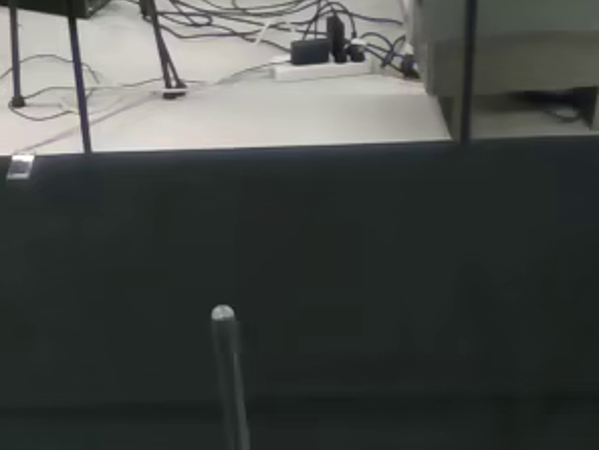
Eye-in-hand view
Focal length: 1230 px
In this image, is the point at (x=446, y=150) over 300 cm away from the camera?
No.
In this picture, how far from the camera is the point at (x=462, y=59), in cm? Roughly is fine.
245 cm.
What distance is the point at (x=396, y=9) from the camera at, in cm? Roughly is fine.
323 cm.
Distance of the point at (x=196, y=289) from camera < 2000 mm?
Yes.
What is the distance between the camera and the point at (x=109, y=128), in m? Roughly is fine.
2.72 m.
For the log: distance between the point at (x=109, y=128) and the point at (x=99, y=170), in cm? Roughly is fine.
173 cm.
